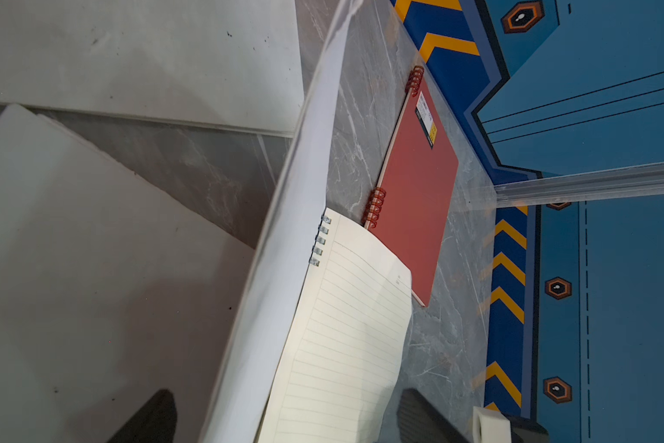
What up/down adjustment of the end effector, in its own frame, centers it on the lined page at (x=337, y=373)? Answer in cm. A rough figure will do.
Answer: 14 centimeters down
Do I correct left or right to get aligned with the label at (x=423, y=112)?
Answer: right
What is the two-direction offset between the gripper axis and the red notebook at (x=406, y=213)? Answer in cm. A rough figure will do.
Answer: 15 centimeters right and 5 centimeters down
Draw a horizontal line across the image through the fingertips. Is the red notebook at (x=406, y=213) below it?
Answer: no
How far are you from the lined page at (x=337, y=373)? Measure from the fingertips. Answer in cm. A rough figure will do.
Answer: approx. 20 centimeters
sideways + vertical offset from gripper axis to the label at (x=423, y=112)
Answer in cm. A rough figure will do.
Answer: 19 centimeters right and 5 centimeters up
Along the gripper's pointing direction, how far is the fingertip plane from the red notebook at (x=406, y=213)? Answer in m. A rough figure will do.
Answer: approx. 0.29 meters
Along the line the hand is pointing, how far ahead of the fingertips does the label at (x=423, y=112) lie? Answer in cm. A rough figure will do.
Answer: approx. 39 centimeters
